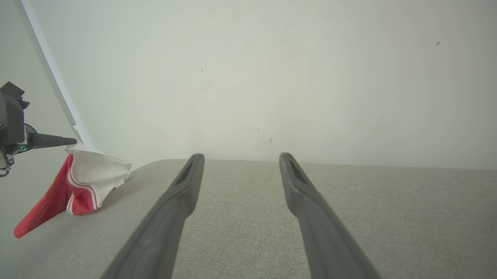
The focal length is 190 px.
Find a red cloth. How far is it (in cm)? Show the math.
Location: (51, 205)
Edges: (44, 195), (64, 210)
Apparent size = √((64 − 44)² + (210 − 195)²) = 25 px
True size ≈ 5.2 cm
Distance = focal length × true size / apparent size = 190 × 5.2 / 25 = 39.5 cm
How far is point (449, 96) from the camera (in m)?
0.35
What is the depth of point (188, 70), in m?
0.60
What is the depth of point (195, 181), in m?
0.10
